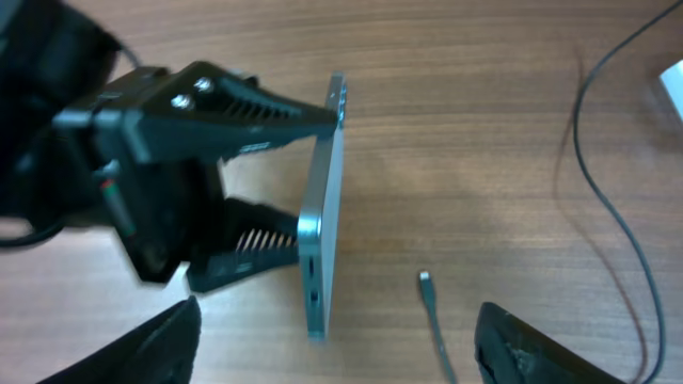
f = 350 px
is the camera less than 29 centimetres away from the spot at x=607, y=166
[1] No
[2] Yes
1
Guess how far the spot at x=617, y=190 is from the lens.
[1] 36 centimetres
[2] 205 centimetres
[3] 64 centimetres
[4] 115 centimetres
1
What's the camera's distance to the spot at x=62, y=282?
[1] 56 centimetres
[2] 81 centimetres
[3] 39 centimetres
3
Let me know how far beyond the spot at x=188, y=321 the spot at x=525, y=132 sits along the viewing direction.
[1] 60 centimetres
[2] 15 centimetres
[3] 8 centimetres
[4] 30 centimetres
4
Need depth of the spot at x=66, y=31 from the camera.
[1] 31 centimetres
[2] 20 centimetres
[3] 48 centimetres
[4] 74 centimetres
2
